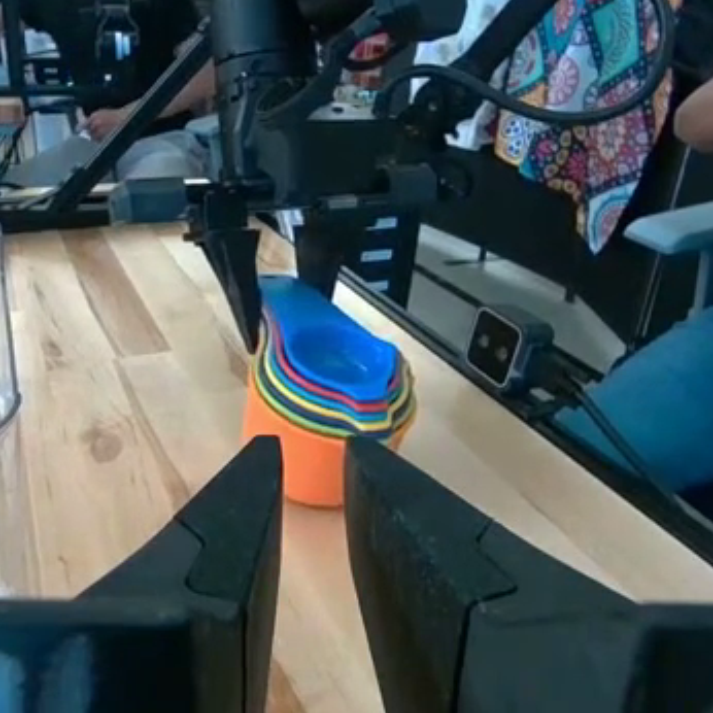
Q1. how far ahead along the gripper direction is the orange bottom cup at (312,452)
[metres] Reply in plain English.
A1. In the gripper's forward direction, the gap from the tips to the orange bottom cup at (312,452) measures 0.19 meters.

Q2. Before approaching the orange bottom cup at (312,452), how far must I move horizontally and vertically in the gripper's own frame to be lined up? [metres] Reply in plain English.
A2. The in-plane displacement from the gripper axis to the orange bottom cup at (312,452) amounts to 0.01 meters right and 0.10 meters down.

